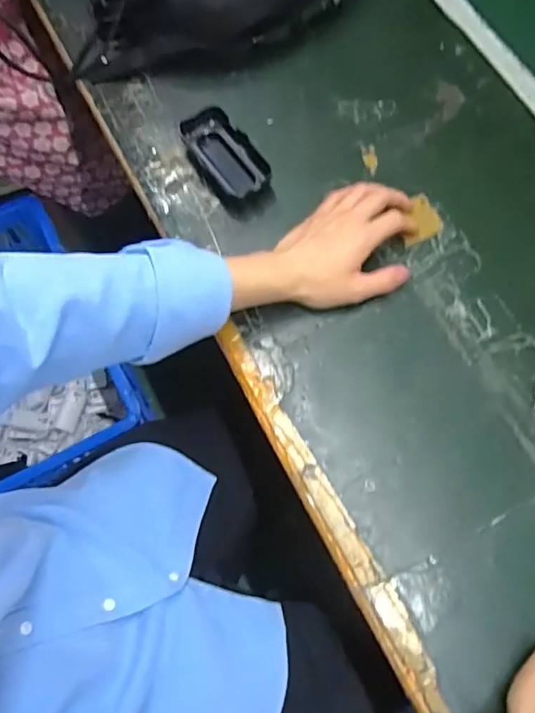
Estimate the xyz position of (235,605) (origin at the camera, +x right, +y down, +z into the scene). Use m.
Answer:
(-0.031, 0.256, 0.544)

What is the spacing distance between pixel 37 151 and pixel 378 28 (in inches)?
19.61

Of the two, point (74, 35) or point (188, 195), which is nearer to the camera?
point (188, 195)

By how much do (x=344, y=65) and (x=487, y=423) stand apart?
41.1 centimetres

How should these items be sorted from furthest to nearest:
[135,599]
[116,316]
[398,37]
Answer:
[398,37], [135,599], [116,316]

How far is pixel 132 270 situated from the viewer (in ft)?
1.401

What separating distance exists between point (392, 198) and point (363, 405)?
0.644 feet

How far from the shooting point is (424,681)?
0.411m

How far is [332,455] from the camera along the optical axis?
48.7cm

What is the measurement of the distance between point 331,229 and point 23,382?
0.298 m

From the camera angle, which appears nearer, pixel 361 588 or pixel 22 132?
pixel 361 588

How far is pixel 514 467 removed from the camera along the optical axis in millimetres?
472

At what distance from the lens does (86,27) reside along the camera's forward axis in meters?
0.658

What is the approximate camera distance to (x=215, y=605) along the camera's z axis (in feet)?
1.742

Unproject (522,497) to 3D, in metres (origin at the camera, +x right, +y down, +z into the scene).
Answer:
(0.217, 0.121, 0.460)

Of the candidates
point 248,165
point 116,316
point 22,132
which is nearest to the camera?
point 116,316

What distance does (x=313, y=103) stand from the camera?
0.612 metres

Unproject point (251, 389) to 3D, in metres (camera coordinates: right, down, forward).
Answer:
(-0.014, 0.032, 0.506)

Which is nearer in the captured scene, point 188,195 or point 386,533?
point 386,533

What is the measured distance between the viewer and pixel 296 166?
1.945 ft

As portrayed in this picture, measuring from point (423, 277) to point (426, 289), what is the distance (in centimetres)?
1.4

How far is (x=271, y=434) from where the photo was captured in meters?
0.491

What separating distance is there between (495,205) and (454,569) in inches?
14.06
